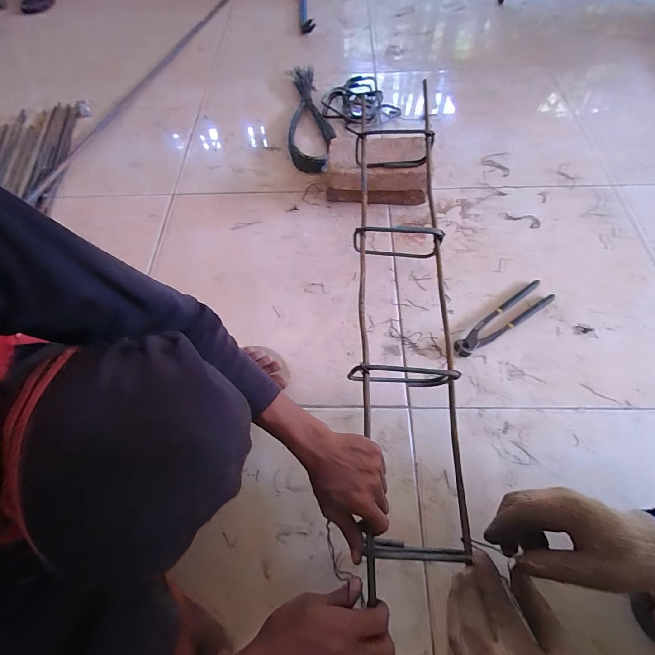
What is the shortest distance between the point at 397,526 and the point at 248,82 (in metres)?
1.121

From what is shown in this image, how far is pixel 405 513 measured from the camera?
463 mm

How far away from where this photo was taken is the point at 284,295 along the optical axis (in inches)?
25.26

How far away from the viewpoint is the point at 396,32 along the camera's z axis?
1185 millimetres

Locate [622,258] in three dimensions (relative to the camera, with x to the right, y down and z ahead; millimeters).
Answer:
(579, -135, 647)

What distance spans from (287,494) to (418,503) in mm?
190

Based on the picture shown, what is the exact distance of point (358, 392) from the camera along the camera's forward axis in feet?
1.806

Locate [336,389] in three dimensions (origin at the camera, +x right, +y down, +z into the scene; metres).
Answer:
(0.015, 0.104, 0.555)

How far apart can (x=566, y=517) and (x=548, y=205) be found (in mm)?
662

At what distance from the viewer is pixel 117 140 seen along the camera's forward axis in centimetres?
83.1

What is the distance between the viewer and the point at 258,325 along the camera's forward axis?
2.009 ft

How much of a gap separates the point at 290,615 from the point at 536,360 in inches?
20.36

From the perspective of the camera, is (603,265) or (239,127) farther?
(239,127)

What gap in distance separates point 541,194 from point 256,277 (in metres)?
0.662

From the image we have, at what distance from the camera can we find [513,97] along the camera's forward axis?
36.78 inches

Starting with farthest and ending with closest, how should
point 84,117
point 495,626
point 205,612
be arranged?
point 84,117
point 205,612
point 495,626

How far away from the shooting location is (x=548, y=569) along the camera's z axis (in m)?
0.318

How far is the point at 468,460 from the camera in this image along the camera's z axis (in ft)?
1.639

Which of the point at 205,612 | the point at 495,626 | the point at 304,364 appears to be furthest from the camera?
the point at 304,364

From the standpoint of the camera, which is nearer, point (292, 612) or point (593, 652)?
point (292, 612)

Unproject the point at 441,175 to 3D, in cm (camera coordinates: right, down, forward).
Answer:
(27.7, -37.0, 79.9)

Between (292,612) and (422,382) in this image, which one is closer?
(292,612)

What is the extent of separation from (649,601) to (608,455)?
17.2cm
